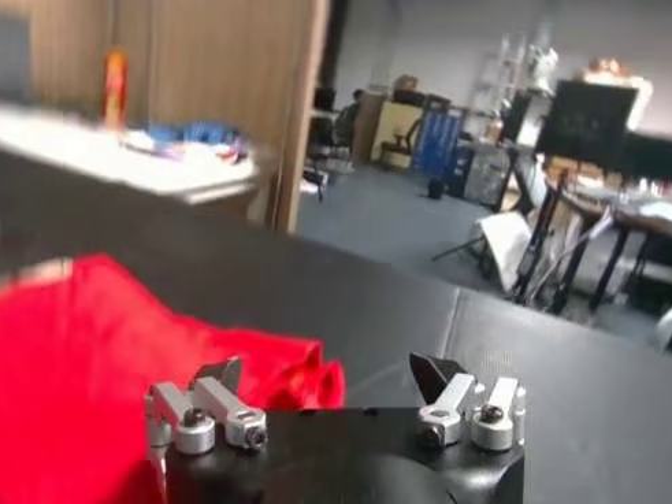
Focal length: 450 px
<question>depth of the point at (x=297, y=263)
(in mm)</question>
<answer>497 millimeters</answer>
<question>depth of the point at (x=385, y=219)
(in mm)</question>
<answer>4052 millimeters</answer>
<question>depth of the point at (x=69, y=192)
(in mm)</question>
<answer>494 millimeters</answer>
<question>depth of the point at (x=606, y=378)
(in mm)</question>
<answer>447 millimeters</answer>
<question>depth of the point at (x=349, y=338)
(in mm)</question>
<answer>383 millimeters</answer>
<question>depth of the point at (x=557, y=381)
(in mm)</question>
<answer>414 millimeters</answer>
